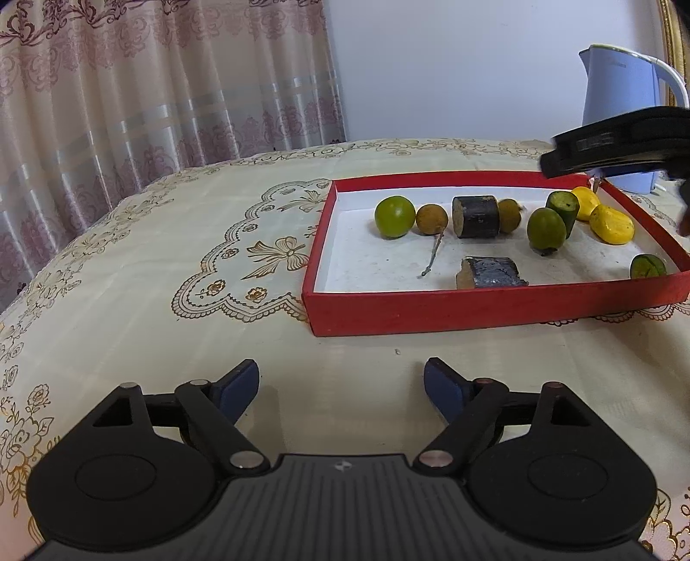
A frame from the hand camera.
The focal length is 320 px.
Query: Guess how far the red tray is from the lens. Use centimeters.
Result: approx. 16.9 cm
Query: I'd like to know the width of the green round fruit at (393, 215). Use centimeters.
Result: approx. 3.4 cm
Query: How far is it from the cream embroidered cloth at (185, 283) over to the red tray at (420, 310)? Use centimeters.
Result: approx. 20.7 cm
